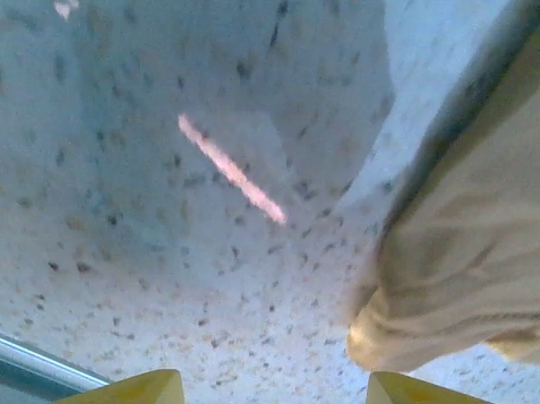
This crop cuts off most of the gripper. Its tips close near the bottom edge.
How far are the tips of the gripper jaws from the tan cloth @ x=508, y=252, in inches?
2.7 inches
